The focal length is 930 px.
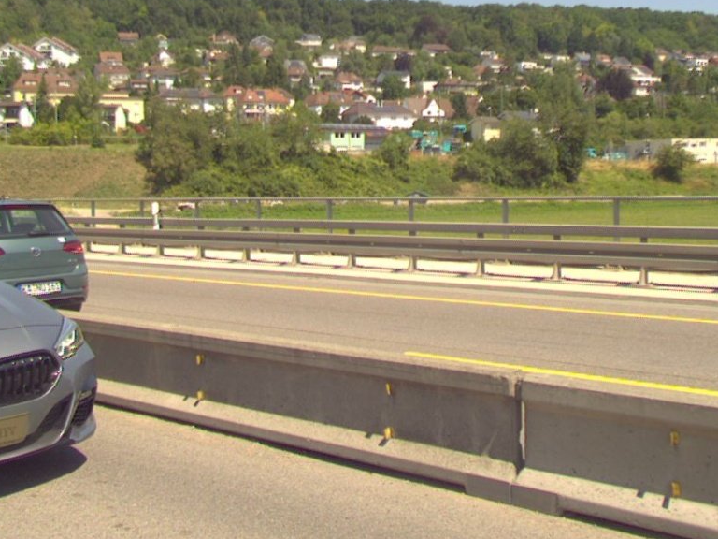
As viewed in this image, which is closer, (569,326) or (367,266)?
(569,326)

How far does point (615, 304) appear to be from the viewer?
12.3 metres

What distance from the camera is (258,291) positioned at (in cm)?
1432

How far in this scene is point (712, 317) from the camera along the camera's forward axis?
432 inches

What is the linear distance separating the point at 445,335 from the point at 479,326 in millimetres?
797

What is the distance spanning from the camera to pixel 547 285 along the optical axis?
1378 cm

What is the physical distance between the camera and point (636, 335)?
9.69m

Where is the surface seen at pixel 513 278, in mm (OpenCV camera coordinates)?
(2414, 114, 14819)

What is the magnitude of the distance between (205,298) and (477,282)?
419cm

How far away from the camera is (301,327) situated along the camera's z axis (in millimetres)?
10391

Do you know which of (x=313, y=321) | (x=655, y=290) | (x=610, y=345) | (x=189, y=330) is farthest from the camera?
(x=655, y=290)

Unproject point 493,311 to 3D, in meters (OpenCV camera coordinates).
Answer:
(1.65, 0.49, 11.79)

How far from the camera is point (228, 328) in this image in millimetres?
10378

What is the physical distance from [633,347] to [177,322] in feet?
16.6

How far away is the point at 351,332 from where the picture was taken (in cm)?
1005

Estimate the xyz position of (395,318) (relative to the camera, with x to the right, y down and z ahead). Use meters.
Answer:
(0.43, 0.55, 11.03)

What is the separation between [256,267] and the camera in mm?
17919

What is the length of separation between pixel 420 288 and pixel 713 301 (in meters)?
4.37

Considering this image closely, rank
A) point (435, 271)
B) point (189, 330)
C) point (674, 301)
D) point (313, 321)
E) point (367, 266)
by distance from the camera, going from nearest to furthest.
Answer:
point (189, 330) < point (313, 321) < point (674, 301) < point (435, 271) < point (367, 266)

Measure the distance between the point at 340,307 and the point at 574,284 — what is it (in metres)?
3.76

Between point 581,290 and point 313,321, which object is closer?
point 313,321

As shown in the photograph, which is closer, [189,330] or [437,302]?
[189,330]

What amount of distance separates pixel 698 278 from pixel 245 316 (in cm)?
679
